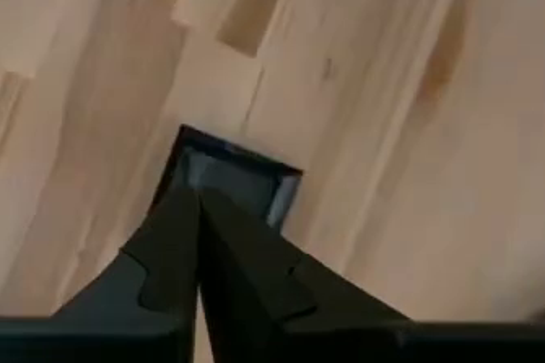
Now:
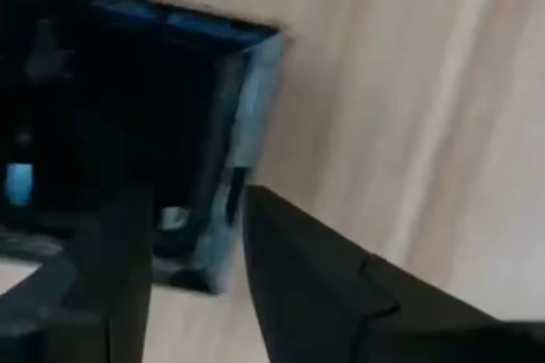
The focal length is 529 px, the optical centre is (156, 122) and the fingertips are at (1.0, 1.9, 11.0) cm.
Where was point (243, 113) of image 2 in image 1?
[273, 211]
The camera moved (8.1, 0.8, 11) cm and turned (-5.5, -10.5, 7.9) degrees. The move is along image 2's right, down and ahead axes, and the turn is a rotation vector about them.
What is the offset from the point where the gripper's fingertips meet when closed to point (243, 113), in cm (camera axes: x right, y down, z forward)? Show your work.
Same point in image 1: (273, 211)
Lens distortion: small
With the camera's turn undone = (273, 211) rotated by (5.5, 10.5, -7.9) degrees = (387, 139)
Parallax in x = 387 − 243 = 144 px
Pixels from centre = 387 − 156 = 231 px
Depth = (focal length × move right − pixels from centre × move ahead) / parallax = (529 × 8.1 − 231 × 11) / 144 = (4284.9 − 2541) / 144 = 1743.9 / 144 = 12.1 cm
Right of the camera = (x − centre x) × depth / focal length = (243 − 156) × 12.1 / 529 = 2.0 cm
Down from the camera = (y − centre y) × depth / focal length = (113 − 122) × 12.1 / 529 = -0.2 cm
From the fingertips = (right, down, depth) − fingertips = (2.0, -0.2, 12.1) − (1.0, 1.9, 11.0) = (1.0, -2.1, 1.1) cm
Would closing now pinch that exact spot? no
